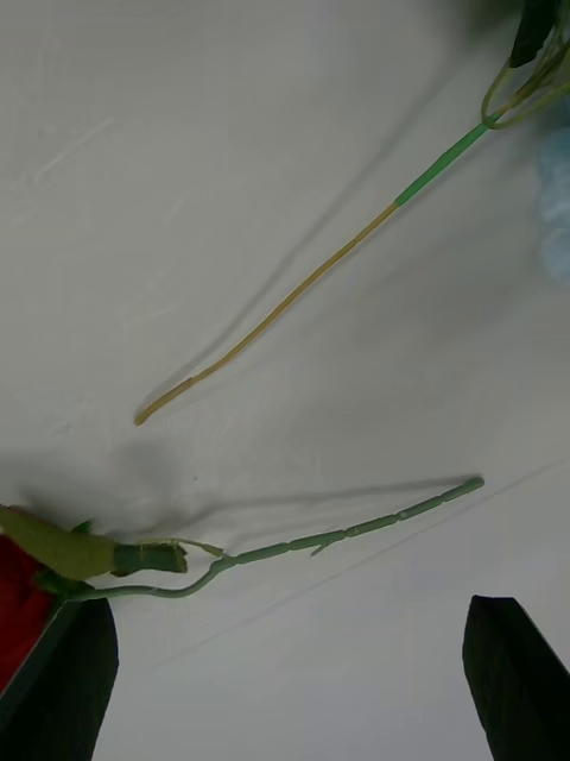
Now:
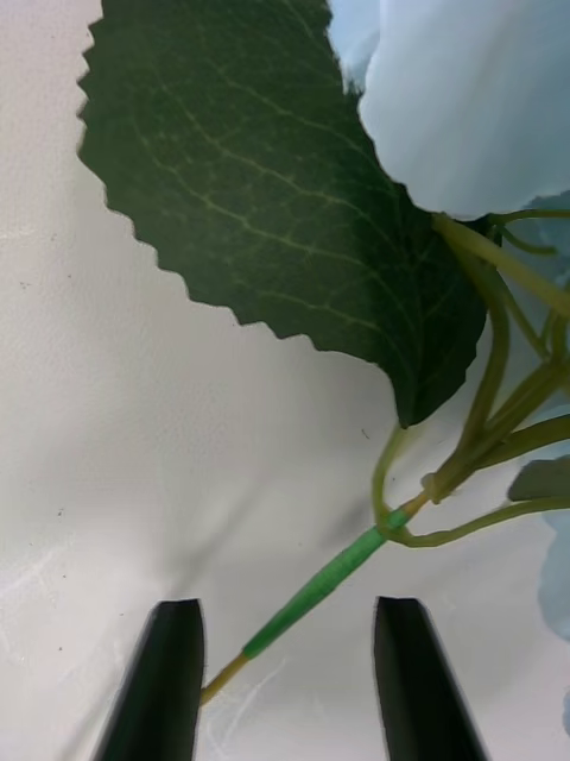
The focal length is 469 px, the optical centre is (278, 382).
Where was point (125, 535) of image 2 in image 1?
[327, 152]
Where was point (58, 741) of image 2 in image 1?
[256, 286]
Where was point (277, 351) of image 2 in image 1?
[431, 52]
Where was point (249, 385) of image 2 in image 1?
[413, 71]
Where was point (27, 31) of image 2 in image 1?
out of view
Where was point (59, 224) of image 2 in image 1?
out of view
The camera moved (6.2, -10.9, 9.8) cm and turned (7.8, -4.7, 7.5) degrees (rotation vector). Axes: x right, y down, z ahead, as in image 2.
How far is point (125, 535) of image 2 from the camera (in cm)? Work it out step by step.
In image 1: (327, 152)
Lens distortion: small
Corrected for the turn = (327, 152) rotated by (-7.8, 4.7, -7.5) degrees = (337, 218)
Shift in y = 218 - 535 = -317 px
Pixels from centre = 218 - 382 = -164 px
Depth = (focal length * move down - pixels from centre * move ahead) / shift = (469 * (-10.9) - (-164) * 9.8) / (-317) = (-5112.1 - (-1607.2)) / (-317) = -3504.9 / (-317) = 11.1 cm
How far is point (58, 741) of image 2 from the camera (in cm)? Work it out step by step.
In image 1: (256, 286)
Lens distortion: small
Corrected for the turn = (256, 286) rotated by (-7.8, 4.7, -7.5) degrees = (287, 352)
Shift in y = 352 - 741 = -389 px
Pixels from centre = 352 - 382 = -30 px
Depth = (focal length * move down - pixels from centre * move ahead) / shift = (469 * (-10.9) - (-30) * 9.8) / (-389) = (-5112.1 - (-294)) / (-389) = -4818.1 / (-389) = 12.4 cm
